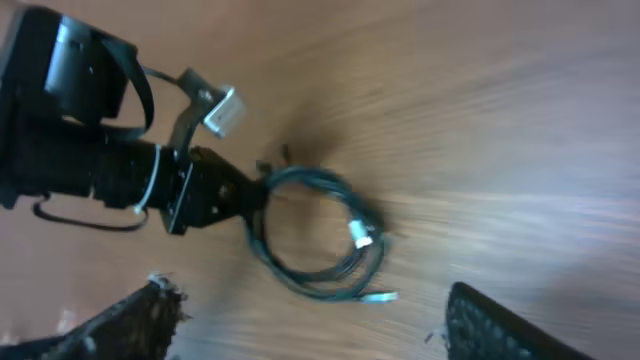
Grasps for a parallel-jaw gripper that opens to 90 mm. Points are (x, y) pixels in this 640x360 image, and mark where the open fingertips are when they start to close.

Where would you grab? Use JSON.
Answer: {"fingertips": [[310, 197], [314, 158]]}

